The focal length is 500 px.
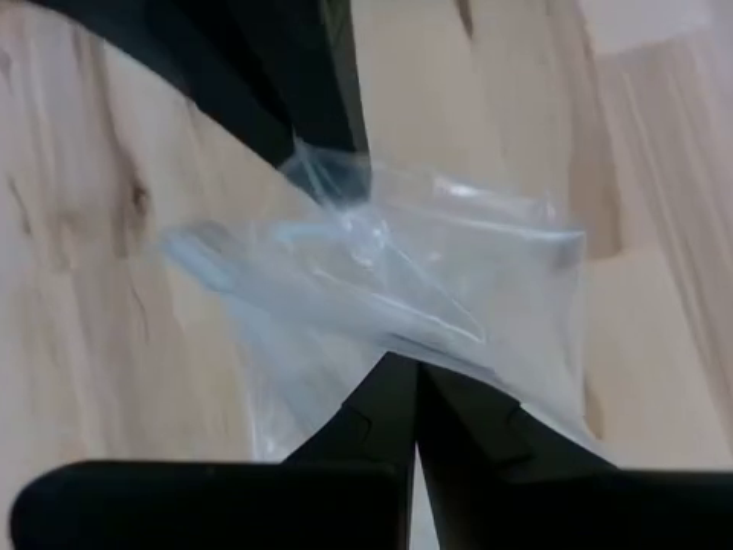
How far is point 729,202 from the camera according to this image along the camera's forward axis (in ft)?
0.584

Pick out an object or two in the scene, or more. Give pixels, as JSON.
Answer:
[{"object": "clear wrapper", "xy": [385, 330]}]

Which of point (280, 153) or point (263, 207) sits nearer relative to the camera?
point (280, 153)

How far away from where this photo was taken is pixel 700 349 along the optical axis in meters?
0.171

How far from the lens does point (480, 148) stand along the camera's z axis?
185 mm

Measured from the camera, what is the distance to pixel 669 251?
17.6 cm

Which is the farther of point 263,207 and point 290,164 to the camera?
point 263,207

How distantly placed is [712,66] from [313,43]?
0.177m

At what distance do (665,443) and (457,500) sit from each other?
134 mm

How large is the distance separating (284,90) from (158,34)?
0.022 metres

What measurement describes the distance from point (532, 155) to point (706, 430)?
11.1 centimetres

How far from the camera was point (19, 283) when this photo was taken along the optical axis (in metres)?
0.186

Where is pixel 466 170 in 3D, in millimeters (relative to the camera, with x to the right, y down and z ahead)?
(37, -39, 184)

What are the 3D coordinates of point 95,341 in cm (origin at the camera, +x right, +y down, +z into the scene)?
(-10.2, 2.5, 18.2)

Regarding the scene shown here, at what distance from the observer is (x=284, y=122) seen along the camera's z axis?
90 mm

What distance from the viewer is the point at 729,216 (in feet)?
0.581

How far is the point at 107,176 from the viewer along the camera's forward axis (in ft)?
0.624
